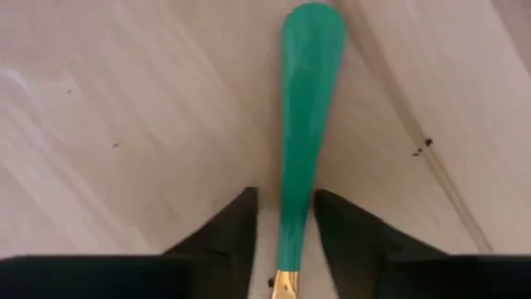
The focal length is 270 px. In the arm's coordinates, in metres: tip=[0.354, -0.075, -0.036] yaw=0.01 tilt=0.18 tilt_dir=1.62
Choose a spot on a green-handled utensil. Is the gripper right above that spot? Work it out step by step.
Green-handled utensil: at (303, 124)
Going straight down, the gripper lands at: (292, 198)
Error right in the picture ≈ 0.000 m
Error up in the picture ≈ 0.032 m
Picture right, in the arm's axes = (cos(yaw), sin(yaw)) = (cos(0.01), sin(0.01)) = (1.000, 0.010)
Picture up, in the arm's axes = (-sin(yaw), cos(yaw)) = (-0.010, 1.000)
Move = error right · picture right + error up · picture up = 0.000 · (1.000, 0.010) + 0.032 · (-0.010, 1.000) = (0.000, 0.032) m
Target = tip + move = (0.354, -0.075) + (0.000, 0.032) = (0.354, -0.043) m
Distance to move = √(0.000² + 0.032²) = 0.032 m
Lined up (within 0.02 m)? 0.032 ≥ 0.02, so no
